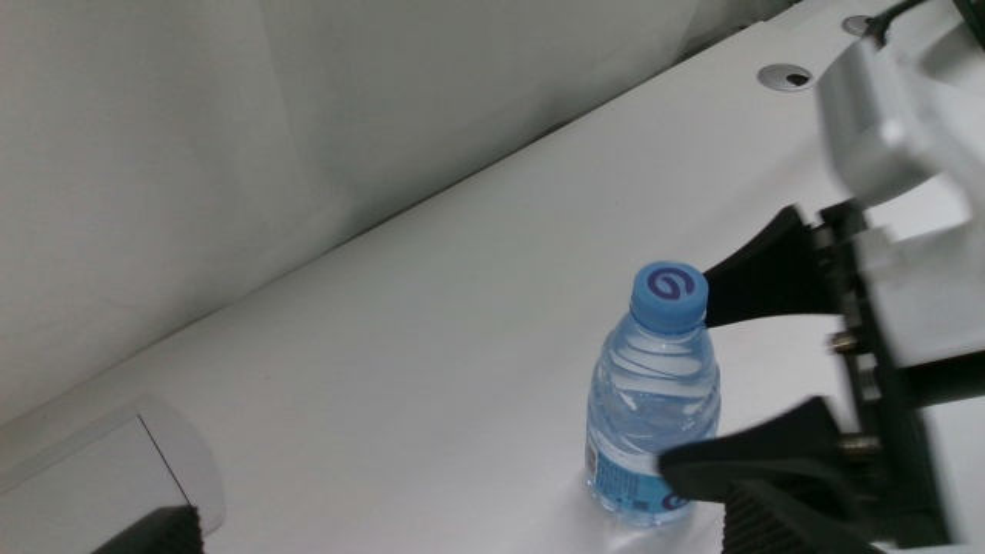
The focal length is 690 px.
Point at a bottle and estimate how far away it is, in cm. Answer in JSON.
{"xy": [654, 402], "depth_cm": 30.4}
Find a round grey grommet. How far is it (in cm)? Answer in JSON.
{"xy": [785, 77], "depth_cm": 70.8}
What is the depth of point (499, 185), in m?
0.623
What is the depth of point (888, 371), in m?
0.219
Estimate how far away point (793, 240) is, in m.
0.273
